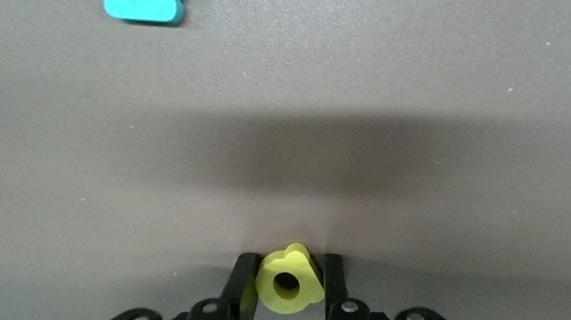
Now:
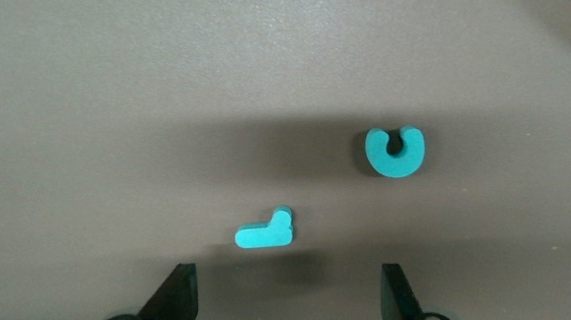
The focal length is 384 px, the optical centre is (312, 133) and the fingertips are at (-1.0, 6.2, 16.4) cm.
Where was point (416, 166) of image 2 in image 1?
out of view
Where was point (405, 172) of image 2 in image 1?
out of view
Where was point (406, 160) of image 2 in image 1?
out of view
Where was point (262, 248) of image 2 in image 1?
[137, 21]
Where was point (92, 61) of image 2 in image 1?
out of view
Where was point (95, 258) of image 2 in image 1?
out of view
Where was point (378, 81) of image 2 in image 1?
out of view
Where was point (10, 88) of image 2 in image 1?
out of view
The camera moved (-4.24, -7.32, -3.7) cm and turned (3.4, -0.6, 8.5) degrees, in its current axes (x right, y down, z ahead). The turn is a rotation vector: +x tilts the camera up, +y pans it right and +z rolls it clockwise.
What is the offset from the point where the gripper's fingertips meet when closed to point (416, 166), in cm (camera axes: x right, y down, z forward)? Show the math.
In image 1: out of view, so can't triangulate
Depth by eye ≈ 16.5 cm
Right of the camera = (x - centre x) · depth / focal length = (416 - 312) · 16.5 / 384 = 4.5 cm
Down from the camera = (y - centre y) · depth / focal length = (166 - 133) · 16.5 / 384 = 1.4 cm
From the fingertips = (right, down, depth) - fingertips = (4.5, 1.4, 16.5) - (-1.0, 6.2, 16.4) = (5.5, -4.8, 0.1) cm
Is that point where the fingertips would close? no
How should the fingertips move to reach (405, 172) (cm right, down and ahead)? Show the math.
In image 1: out of view, so can't triangulate
Depth by eye ≈ 16.5 cm
Right of the camera = (x - centre x) · depth / focal length = (405 - 312) · 16.5 / 384 = 4.0 cm
Down from the camera = (y - centre y) · depth / focal length = (172 - 133) · 16.5 / 384 = 1.7 cm
From the fingertips = (right, down, depth) - fingertips = (4.0, 1.7, 16.5) - (-1.0, 6.2, 16.4) = (5.0, -4.5, 0.1) cm
Is that point where the fingertips would close? no
